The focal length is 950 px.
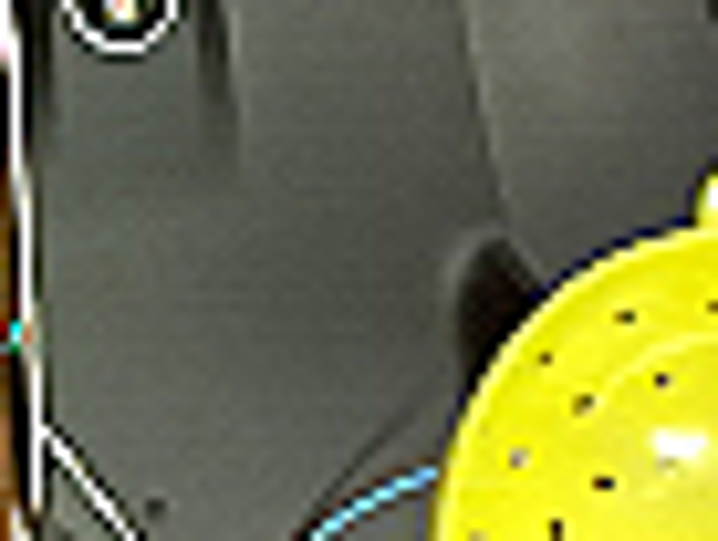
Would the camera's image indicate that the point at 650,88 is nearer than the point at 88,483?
No

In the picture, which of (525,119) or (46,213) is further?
(525,119)

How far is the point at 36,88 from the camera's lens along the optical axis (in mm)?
403

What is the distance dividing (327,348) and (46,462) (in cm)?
12.8

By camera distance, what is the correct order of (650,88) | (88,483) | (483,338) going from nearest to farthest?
(88,483) → (483,338) → (650,88)

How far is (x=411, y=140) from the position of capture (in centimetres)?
45.1

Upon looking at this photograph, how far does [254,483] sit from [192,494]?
0.087 feet

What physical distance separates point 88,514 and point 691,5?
1.422ft

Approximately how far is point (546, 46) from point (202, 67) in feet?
0.65

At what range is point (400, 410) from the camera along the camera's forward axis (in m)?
0.42

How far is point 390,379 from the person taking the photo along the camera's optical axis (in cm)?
42.5

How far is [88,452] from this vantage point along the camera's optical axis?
0.39 m

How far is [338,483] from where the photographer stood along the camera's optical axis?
411 millimetres

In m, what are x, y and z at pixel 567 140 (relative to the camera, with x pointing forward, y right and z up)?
(0.507, 0.108, 0.069)

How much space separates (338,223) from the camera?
43.4cm

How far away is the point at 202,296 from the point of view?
1.346 feet

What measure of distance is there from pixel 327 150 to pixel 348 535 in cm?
16.9

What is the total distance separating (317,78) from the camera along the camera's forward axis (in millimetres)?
442

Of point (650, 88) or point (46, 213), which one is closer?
point (46, 213)

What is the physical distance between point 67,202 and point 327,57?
0.463ft

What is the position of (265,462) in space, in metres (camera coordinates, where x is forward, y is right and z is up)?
(0.405, -0.040, -0.081)

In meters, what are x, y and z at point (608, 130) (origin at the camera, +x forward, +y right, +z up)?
(0.519, 0.132, 0.076)

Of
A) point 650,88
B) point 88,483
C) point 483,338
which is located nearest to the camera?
point 88,483
